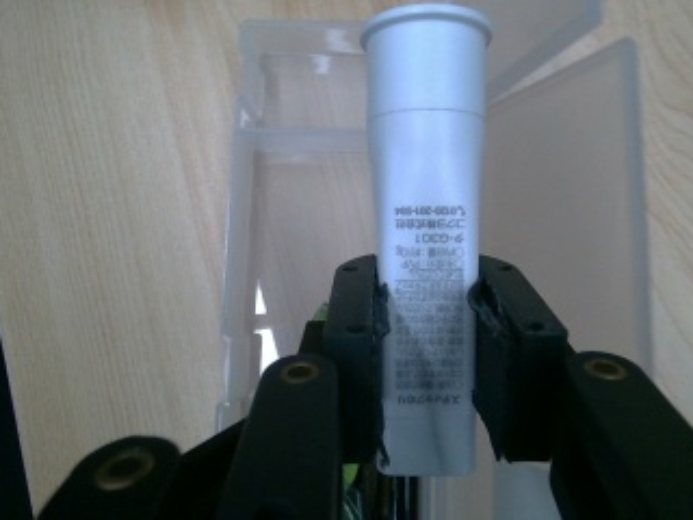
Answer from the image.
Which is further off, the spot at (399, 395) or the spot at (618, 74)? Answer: spot at (618, 74)
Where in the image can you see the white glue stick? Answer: (427, 228)
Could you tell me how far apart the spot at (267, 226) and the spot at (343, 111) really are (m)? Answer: 0.055
